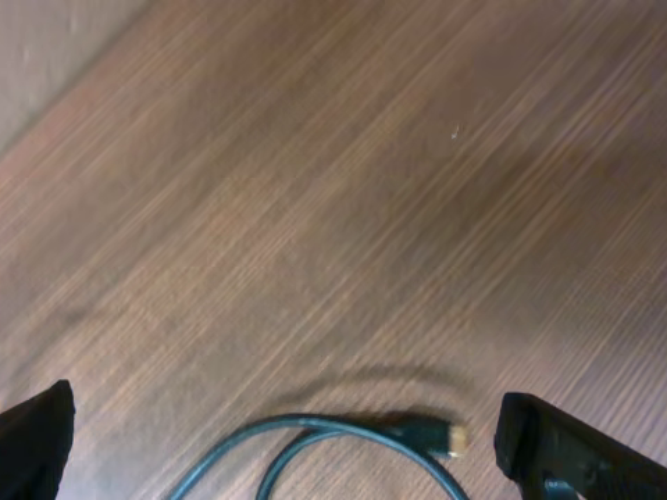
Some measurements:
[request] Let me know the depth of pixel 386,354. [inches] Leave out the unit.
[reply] 8.3
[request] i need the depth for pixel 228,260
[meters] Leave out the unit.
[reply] 0.231
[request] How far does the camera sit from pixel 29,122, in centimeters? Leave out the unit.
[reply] 27.4
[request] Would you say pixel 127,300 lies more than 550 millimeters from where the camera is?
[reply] No.
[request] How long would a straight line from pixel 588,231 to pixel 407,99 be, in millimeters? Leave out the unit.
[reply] 111
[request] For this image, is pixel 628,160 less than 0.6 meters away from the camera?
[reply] Yes.
